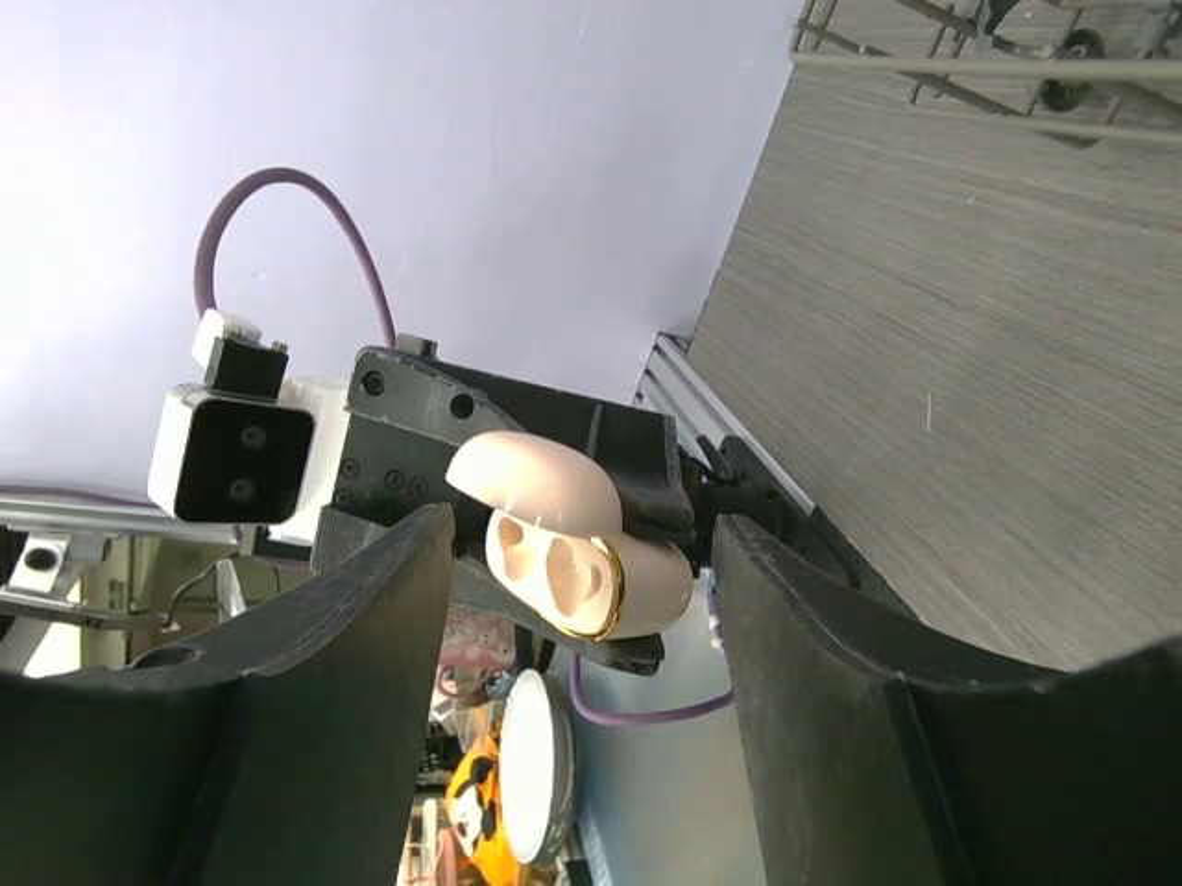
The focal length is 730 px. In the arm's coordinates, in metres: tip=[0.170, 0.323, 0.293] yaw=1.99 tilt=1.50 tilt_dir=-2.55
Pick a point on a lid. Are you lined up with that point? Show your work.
Lid: pixel (530, 478)
Where the gripper would land if it went straight down: (580, 529)
Error right in the image: about 0.006 m (measured parallel to the ground, though from here the point appears left of the landing spot)
Error up in the image: about 0.006 m
Image right, in the arm's axes = (cos(yaw), sin(yaw)) = (cos(1.99), sin(1.99)) = (-0.407, 0.913)
Image up, in the arm's axes = (-sin(yaw), cos(yaw)) = (-0.913, -0.407)
Move = error right * image right + error up * image up = 0.006 * (-0.407, 0.913) + 0.006 * (-0.913, -0.407) = (-0.008, 0.003) m
Goal = tip + move = (0.170, 0.323) + (-0.008, 0.003) = (0.162, 0.326) m
Length of the move = sqrt((-0.008)^2 + 0.003^2) = 0.009 m
Lined up (within 0.02 m)? 0.009 < 0.02, so yes
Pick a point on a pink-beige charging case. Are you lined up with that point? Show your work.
Pink-beige charging case: pixel (601, 582)
Where the gripper would land if it went straight down: (580, 529)
Error right in the image: about 0.002 m
Error up in the image: about -0.011 m
Image right, in the arm's axes = (cos(yaw), sin(yaw)) = (cos(1.99), sin(1.99)) = (-0.407, 0.913)
Image up, in the arm's axes = (-sin(yaw), cos(yaw)) = (-0.913, -0.407)
Move = error right * image right + error up * image up = 0.002 * (-0.407, 0.913) + (-0.011) * (-0.913, -0.407) = (0.009, 0.006) m
Goal = tip + move = (0.170, 0.323) + (0.009, 0.006) = (0.179, 0.329) m
Length of the move = sqrt(0.009^2 + 0.006^2) = 0.011 m
Lined up (within 0.02 m)? 0.011 < 0.02, so yes
